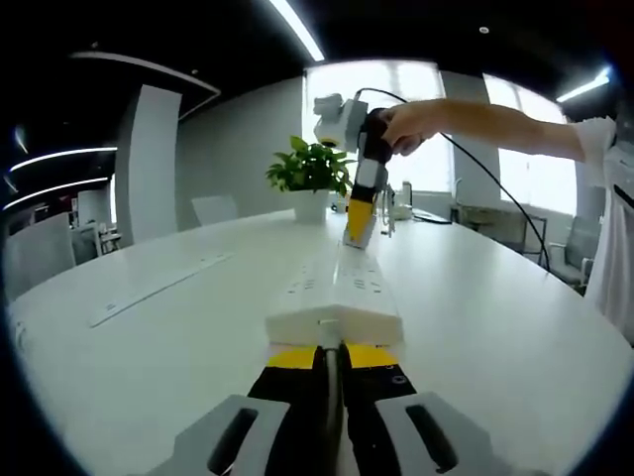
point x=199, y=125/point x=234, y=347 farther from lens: Point x=199, y=125
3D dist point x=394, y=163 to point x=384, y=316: 2.385m
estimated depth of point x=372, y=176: 0.263m
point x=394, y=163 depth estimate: 2.160m
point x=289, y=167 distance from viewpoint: 0.820m
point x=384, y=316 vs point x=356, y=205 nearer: Point x=384, y=316
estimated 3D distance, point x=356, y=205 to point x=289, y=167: 0.640m
